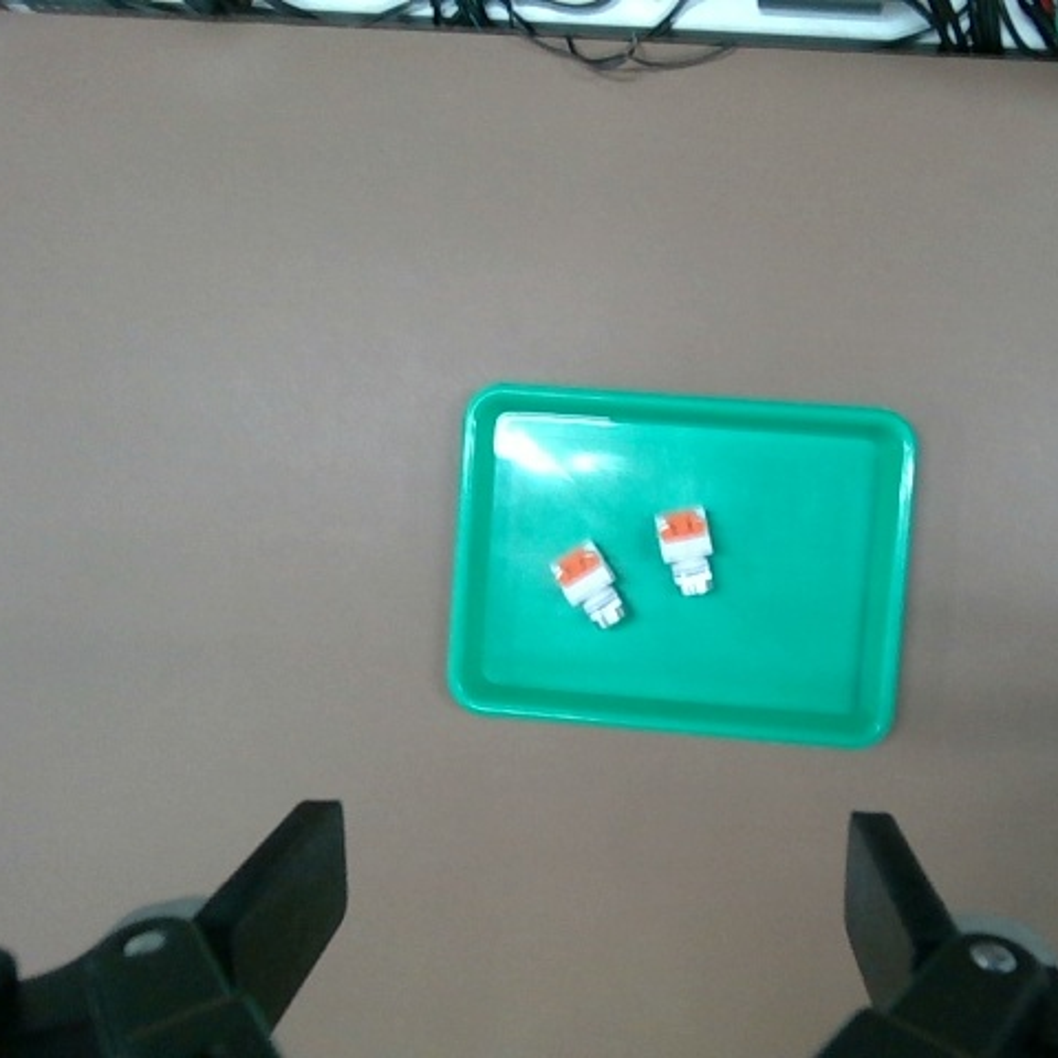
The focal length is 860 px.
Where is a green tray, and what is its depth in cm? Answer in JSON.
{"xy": [783, 655], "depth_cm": 66.3}
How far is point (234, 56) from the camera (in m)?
0.671
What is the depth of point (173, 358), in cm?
68.3
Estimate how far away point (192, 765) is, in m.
0.695
